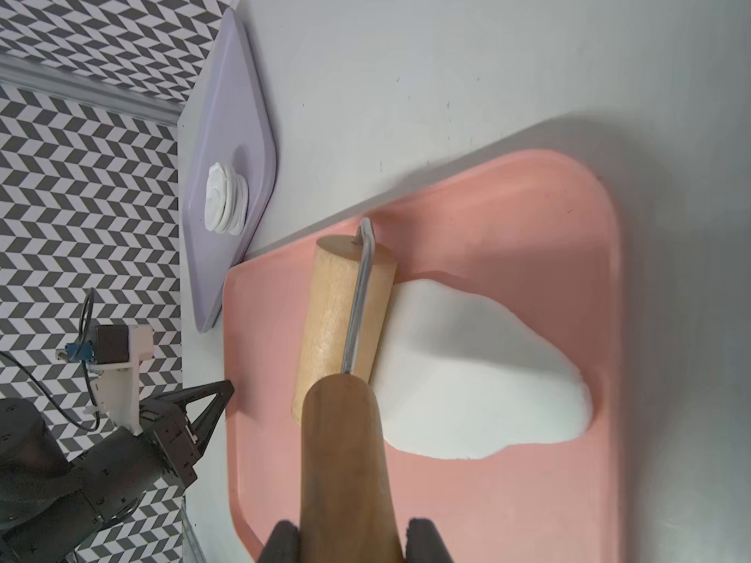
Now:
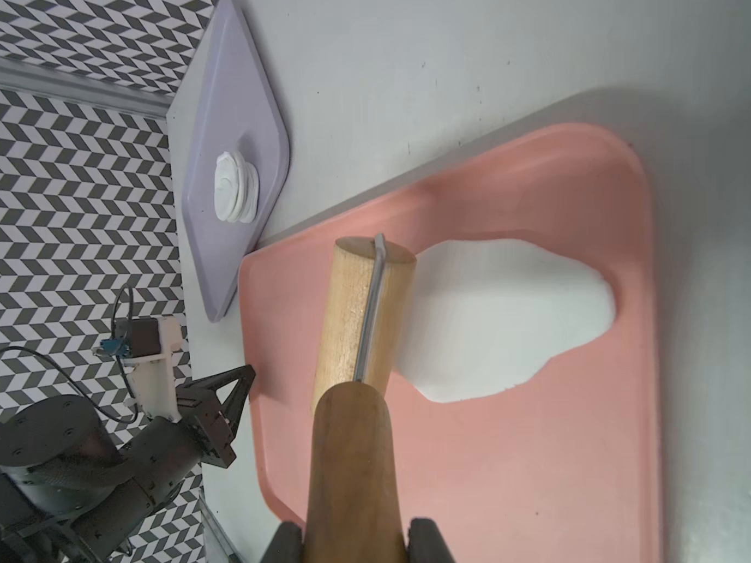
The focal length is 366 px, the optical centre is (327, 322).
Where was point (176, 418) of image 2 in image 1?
[137, 430]
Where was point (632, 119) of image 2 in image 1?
[604, 150]
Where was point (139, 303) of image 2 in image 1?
[135, 305]
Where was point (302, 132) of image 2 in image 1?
[289, 146]
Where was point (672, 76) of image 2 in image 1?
[648, 104]
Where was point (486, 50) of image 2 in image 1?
[462, 70]
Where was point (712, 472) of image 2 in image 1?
out of view
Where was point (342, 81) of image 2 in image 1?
[328, 97]
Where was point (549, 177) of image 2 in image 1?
[516, 208]
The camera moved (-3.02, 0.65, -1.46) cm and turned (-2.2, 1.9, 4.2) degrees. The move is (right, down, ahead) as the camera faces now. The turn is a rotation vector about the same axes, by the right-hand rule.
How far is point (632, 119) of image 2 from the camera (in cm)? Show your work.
In image 1: (604, 150)
Lens distortion: small, but non-square pixels can throw off triangulation
Depth by eye ≈ 13.5 cm
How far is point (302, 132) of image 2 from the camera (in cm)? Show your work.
In image 1: (289, 146)
Lens distortion: small, but non-square pixels can throw off triangulation
Depth by eye ≈ 31.4 cm
